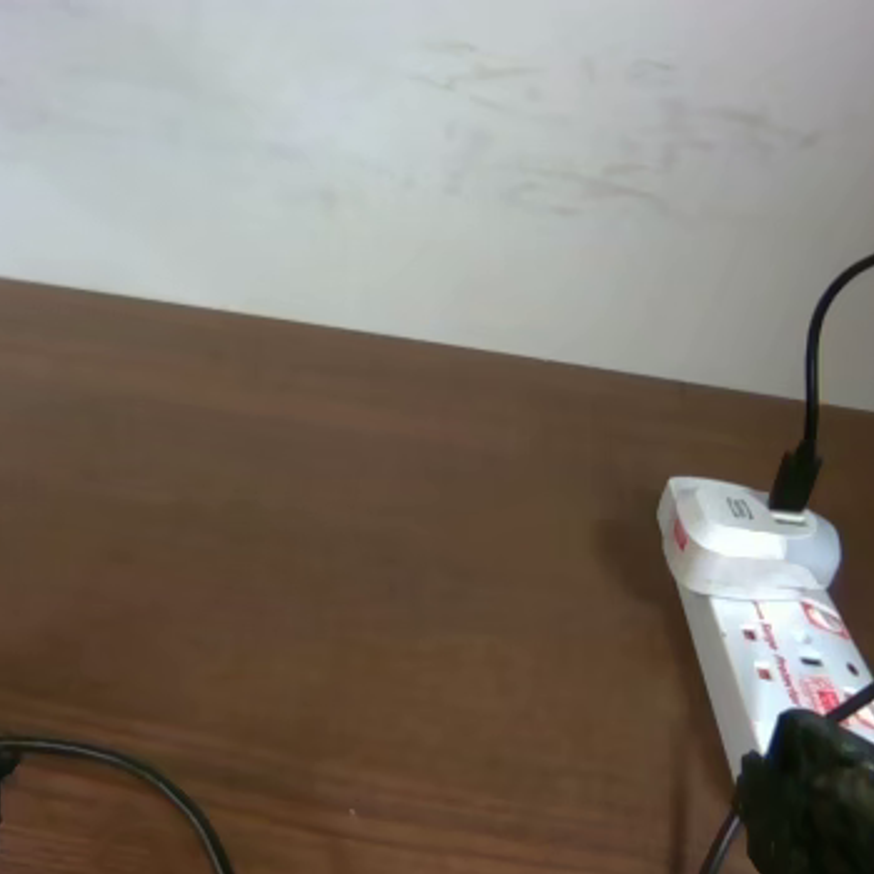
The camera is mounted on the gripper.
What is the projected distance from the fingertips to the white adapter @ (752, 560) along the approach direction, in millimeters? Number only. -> 224
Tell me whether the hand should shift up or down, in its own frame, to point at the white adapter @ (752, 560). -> down
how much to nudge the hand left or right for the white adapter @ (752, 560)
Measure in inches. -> right 6.2
